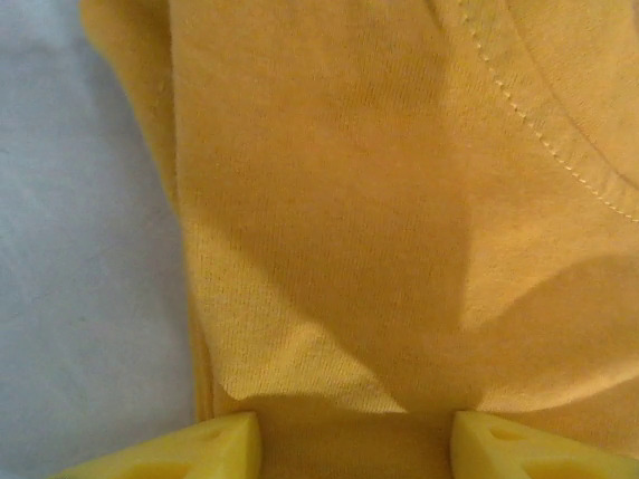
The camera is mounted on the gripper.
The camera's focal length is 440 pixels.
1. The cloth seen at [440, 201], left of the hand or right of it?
right
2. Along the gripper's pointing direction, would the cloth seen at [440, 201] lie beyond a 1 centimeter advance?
Yes
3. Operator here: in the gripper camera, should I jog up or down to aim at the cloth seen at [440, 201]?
up
